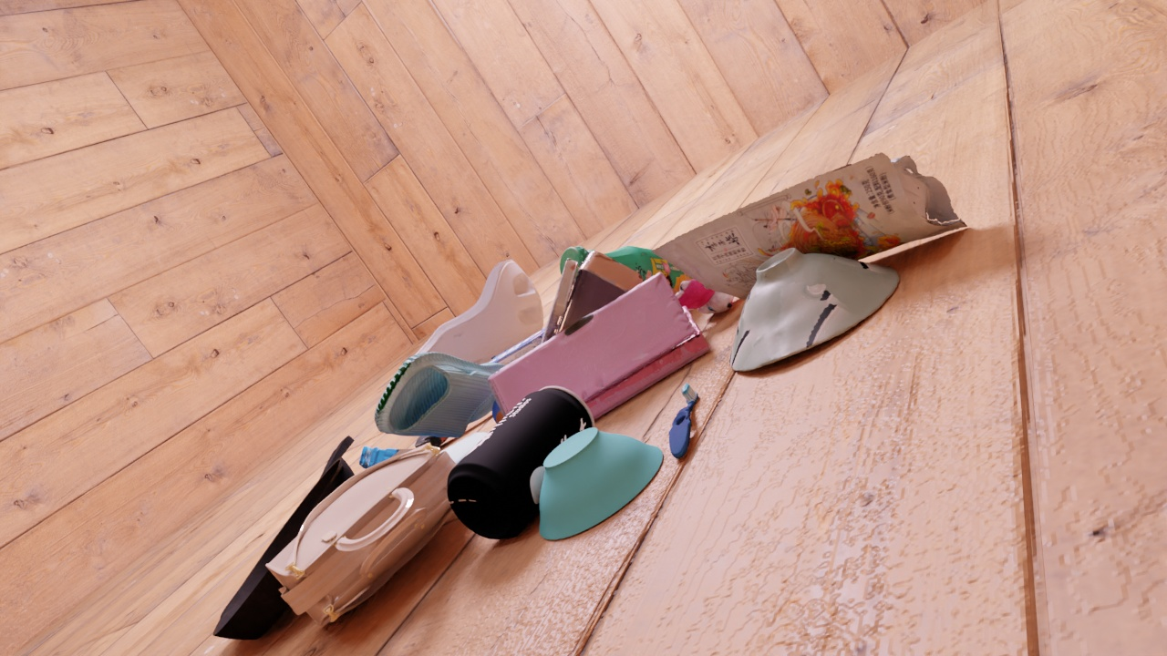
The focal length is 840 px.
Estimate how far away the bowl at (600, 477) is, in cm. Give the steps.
Opposite edges: (542, 537), (658, 447)
Actual span parallel to the image plane ≈ 12.2 cm
Span in the image = √((658 − 542)² + (537 − 447)²) = 147 px
Depth = focal length × actual span / span in the image = 840 × 12.2 / 147 = 69.7 cm
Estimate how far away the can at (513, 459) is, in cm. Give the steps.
Opposite edges: (584, 402), (464, 524)
Actual span parallel to the image plane ≈ 15.6 cm
Span in the image = √((584 − 464)² + (524 − 402)²) = 171 px
Depth = focal length × actual span / span in the image = 840 × 15.6 / 171 = 76.6 cm
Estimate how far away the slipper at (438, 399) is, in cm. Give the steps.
Opposite edges: (380, 398), (495, 398)
Actual span parallel to the image plane ≈ 13.6 cm
Span in the image = 495 − 380 = 115 px
Depth = focal length × actual span / span in the image = 840 × 13.6 / 115 = 99.3 cm
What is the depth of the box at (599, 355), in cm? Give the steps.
Opposite edges: (503, 412), (681, 304)
Actual span parallel to the image plane ≈ 22.6 cm
Span in the image = √((681 − 503)² + (412 − 304)²) = 208 px
Depth = focal length × actual span / span in the image = 840 × 22.6 / 208 = 91.3 cm
